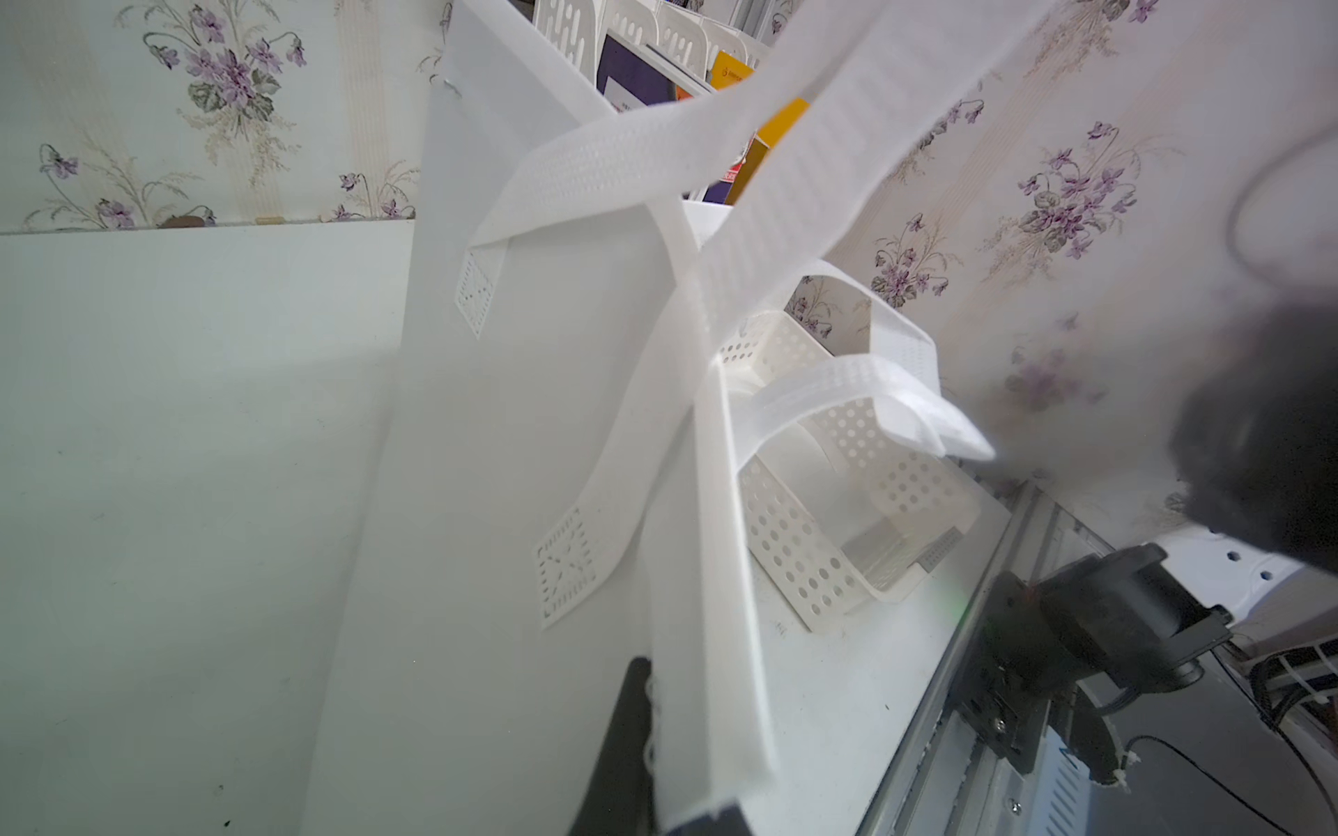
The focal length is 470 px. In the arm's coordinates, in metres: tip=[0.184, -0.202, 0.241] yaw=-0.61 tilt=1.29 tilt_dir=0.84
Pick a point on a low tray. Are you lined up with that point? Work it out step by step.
Low tray: at (789, 557)
Where the gripper would land if lowered straight down: (661, 677)
Offset right in the picture ≈ 0.188 m
Offset up in the picture ≈ 0.163 m
Picture right, in the arm's axes = (cos(yaw), sin(yaw)) = (cos(-0.61), sin(-0.61)) = (0.820, -0.573)
Picture up, in the arm's axes = (-sin(yaw), cos(yaw)) = (0.573, 0.820)
Move = offset right × picture right + offset up × picture up = 0.188 × (0.820, -0.573) + 0.163 × (0.573, 0.820) = (0.248, 0.026) m
Target = tip + move = (0.184, -0.202) + (0.248, 0.026) = (0.432, -0.176) m
Length of the move = √(0.248² + 0.026²) = 0.249 m
Lined up (within 0.02 m)? 0.249 ≥ 0.02, so no
